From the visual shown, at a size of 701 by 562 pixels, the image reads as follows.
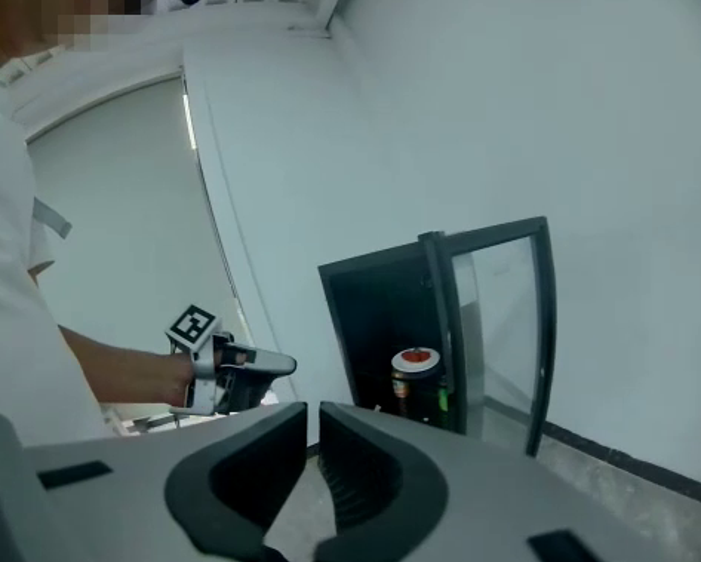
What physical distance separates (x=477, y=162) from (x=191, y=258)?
1.391 meters

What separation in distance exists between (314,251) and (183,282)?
0.692 m

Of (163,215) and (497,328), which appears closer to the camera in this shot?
(497,328)

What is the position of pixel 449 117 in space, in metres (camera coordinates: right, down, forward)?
(0.466, -0.741, 0.885)

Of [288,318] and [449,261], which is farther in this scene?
[288,318]

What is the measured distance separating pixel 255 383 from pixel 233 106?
139.6cm

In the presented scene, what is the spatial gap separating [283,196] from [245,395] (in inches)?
39.20

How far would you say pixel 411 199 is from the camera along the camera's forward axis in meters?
1.284

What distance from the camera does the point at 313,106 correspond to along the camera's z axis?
1128mm

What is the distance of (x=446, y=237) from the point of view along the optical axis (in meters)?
0.528

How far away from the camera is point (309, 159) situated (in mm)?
1119

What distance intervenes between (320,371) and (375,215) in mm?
907

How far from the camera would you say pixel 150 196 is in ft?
2.801

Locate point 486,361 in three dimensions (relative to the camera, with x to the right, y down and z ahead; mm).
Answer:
(462, 258, 677)

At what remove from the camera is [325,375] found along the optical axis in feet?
3.731

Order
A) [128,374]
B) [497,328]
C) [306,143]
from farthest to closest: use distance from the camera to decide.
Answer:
[306,143] → [497,328] → [128,374]

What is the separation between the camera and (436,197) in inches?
44.52

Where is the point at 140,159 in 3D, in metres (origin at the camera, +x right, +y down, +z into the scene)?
(-1.088, -0.683, 0.817)

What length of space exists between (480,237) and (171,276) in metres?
1.279

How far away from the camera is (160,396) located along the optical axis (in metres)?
0.222

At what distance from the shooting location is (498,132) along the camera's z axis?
2.393ft

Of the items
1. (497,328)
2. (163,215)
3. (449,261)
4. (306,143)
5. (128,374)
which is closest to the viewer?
(128,374)

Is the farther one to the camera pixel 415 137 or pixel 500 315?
pixel 415 137
